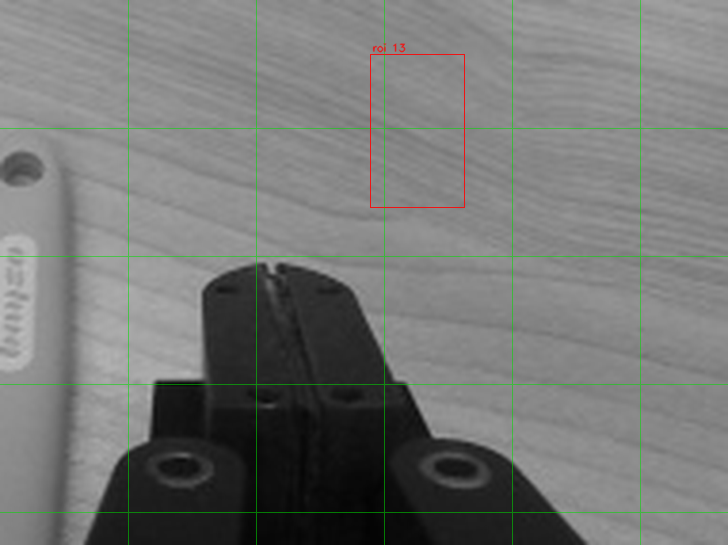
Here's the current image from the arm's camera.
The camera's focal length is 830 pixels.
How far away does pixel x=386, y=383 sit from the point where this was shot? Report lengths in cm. 8.1
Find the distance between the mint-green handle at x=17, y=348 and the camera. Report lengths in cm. 12.8
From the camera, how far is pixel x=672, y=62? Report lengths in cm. 19.3
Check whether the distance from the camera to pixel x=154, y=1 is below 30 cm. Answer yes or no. yes
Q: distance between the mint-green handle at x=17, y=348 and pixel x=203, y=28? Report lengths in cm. 8.0
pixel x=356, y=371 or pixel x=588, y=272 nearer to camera pixel x=356, y=371
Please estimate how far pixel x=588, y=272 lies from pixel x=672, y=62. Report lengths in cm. 5.7
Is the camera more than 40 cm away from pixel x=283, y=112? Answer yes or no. no
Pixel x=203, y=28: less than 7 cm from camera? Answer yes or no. no
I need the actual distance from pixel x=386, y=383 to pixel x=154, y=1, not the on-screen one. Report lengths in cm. 12.1
